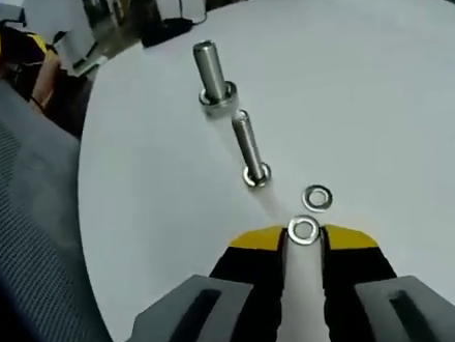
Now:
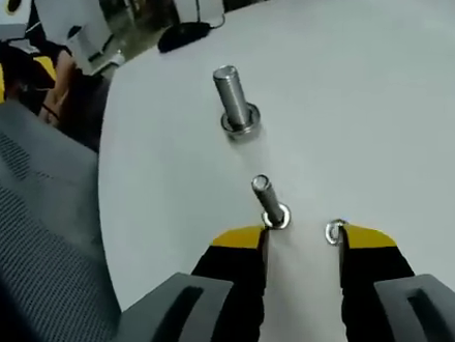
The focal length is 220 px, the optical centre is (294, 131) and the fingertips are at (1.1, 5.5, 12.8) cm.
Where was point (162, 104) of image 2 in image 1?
[144, 91]
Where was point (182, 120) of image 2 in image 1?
[162, 103]
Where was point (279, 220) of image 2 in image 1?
[260, 177]
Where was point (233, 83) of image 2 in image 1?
[211, 56]
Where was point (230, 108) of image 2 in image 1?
[207, 81]
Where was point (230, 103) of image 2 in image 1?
[207, 75]
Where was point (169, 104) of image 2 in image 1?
[150, 90]
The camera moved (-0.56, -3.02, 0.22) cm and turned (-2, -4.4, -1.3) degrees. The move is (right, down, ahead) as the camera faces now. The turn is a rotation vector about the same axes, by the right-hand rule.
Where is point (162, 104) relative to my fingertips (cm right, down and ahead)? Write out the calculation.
In image 1: (144, 91)
Lens distortion: too large to triangulate
Depth by eye: about 24.7 cm
Right of the camera: about -17.0 cm
Down from the camera: about -3.5 cm
From the fingertips = (right, down, depth) - fingertips = (-17.0, -3.5, 24.7) - (1.1, 5.5, 12.8) = (-18.1, -9.0, 11.9) cm
Is that point where the fingertips would close? no
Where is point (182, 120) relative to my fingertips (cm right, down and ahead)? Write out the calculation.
In image 1: (162, 103)
Lens distortion: too large to triangulate
Depth by eye: about 22.2 cm
Right of the camera: about -12.4 cm
Down from the camera: about -1.2 cm
From the fingertips = (right, down, depth) - fingertips = (-12.4, -1.2, 22.2) - (1.1, 5.5, 12.8) = (-13.5, -6.7, 9.4) cm
Is that point where the fingertips would close? no
